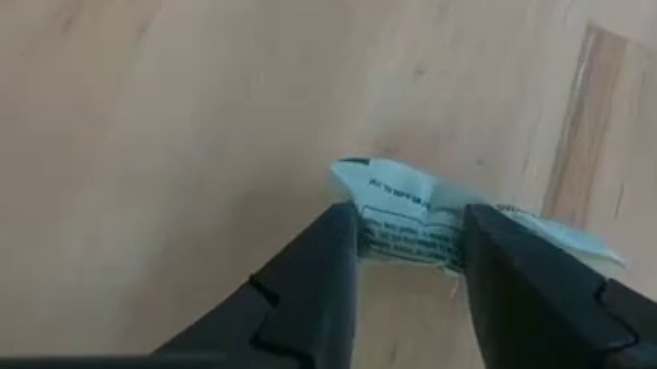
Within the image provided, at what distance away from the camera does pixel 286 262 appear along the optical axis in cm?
8.2

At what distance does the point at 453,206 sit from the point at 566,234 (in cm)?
2.6

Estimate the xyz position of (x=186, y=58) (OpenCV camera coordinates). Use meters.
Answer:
(-0.027, -0.024, 0.116)

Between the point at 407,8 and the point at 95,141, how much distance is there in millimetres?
67

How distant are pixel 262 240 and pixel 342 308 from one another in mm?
33

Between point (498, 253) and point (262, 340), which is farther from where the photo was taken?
point (498, 253)

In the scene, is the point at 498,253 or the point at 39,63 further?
the point at 39,63

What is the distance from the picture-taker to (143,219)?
112 millimetres

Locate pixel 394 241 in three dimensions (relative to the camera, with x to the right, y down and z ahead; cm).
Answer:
(1.2, 1.0, 10.6)

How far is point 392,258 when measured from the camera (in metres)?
0.108

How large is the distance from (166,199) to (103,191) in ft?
0.036

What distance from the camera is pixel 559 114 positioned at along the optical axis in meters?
0.127

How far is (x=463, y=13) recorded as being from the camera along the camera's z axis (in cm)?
12.6

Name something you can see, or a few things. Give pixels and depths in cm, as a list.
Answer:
- packet (411,229): 10.6 cm

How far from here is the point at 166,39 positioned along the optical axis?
11.6 cm

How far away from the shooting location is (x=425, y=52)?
124mm

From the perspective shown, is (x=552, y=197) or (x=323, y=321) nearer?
(x=323, y=321)

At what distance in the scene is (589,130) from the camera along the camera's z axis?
0.127 m
